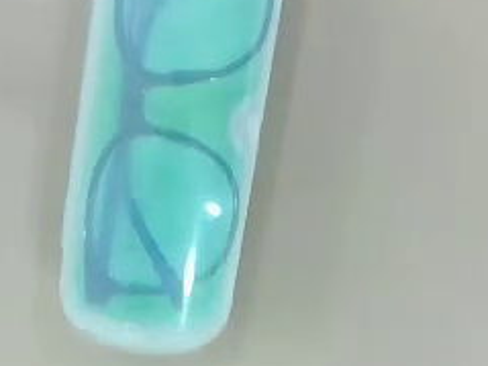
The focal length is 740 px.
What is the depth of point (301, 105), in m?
0.26
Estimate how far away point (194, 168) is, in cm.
24.0
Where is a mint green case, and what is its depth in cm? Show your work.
Pixel: (172, 197)
Edge pixels: (80, 94), (260, 124)
Size in pixels = √((260 − 80)² + (124 − 94)²) = 182 px
Actual size ≈ 6.0 cm
Depth = focal length × actual size / size in pixels = 740 × 6.0 / 182 = 24.4 cm
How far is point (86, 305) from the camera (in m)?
0.26
